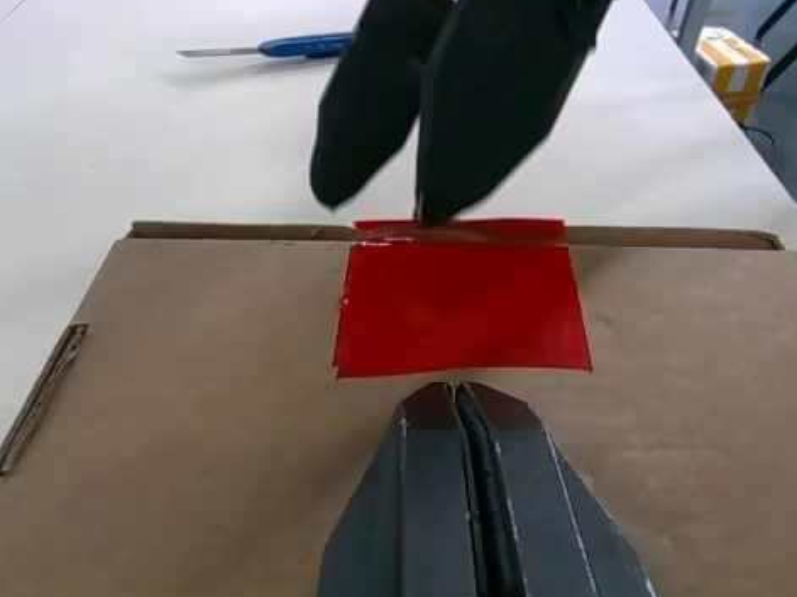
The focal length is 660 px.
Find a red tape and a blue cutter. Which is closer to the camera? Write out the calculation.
Red tape: pixel (462, 308), depth ≈ 12.1 cm
Blue cutter: pixel (271, 48), depth ≈ 38.6 cm
Compare the depths: 12.1 < 38.6
Answer: red tape
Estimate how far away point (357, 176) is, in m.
0.179
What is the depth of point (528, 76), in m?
0.123
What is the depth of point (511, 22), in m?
0.120
